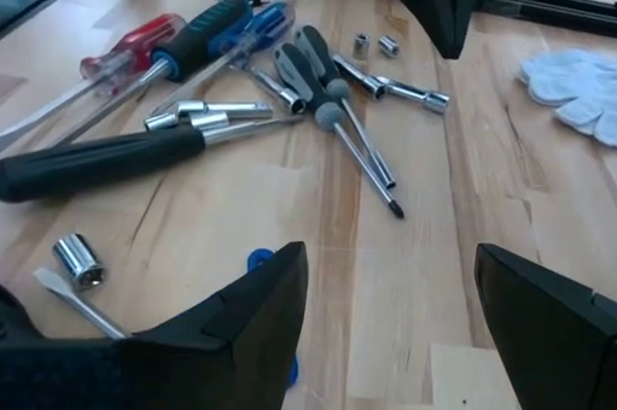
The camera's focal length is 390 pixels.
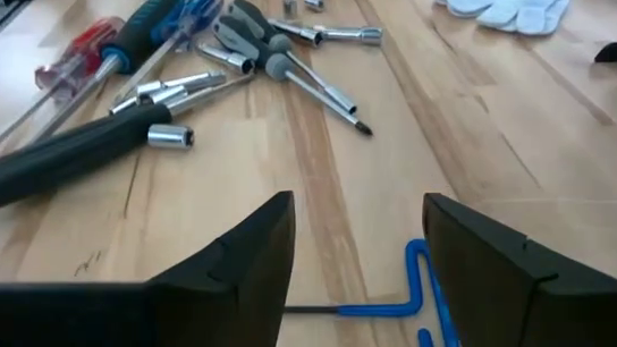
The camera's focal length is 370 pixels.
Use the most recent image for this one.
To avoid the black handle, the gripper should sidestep right.
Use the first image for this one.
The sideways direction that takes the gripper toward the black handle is left.
